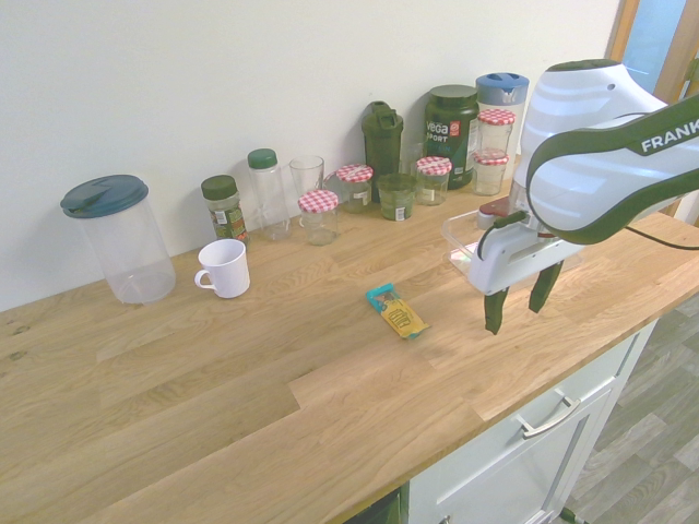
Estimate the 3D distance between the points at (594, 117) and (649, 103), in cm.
4.5
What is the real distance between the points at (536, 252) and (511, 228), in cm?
5.8
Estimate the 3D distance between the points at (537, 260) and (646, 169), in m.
0.240
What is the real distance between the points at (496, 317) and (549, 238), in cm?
13.0
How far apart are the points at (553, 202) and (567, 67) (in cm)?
15.5
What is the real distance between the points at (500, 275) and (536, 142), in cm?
15.6
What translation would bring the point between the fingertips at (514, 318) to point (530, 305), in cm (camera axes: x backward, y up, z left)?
-2.0, 1.7, -3.1
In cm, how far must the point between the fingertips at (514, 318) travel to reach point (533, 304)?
4.1
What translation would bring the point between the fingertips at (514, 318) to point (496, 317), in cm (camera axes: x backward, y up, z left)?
4.6, 0.7, 4.3
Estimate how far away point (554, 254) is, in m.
0.558
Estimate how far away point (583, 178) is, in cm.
34.2
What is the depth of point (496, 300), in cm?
56.4
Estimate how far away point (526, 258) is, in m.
0.527
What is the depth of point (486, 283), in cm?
51.0
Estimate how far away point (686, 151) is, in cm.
29.3
